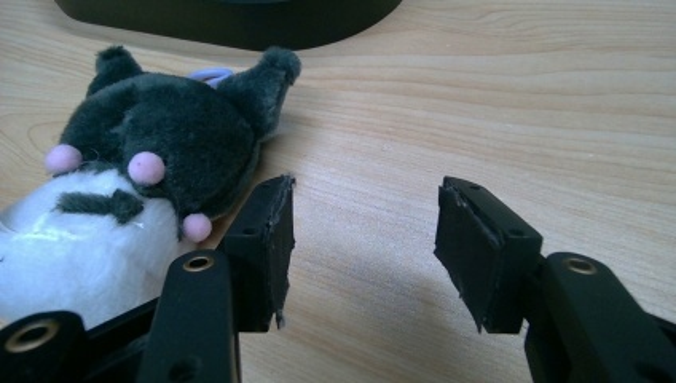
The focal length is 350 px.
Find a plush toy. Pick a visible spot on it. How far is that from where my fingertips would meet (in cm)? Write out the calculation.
Where the fingertips would meet: at (364, 211), depth ≈ 11.2 cm
Plush toy: at (152, 160), depth ≈ 10.9 cm
Ahead = object depth - fingertip depth = 10.9 - 11.2 = -0.3 cm
Right of the fingertips ≈ -6.7 cm
Down from the fingertips ≈ -1.6 cm
Distance = √(ahead² + right² + down²) = √((-0.3)² + (-6.7)² + (-1.6)²) = 6.9 cm
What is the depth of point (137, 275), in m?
0.099
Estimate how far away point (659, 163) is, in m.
0.135
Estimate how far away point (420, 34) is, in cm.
19.6
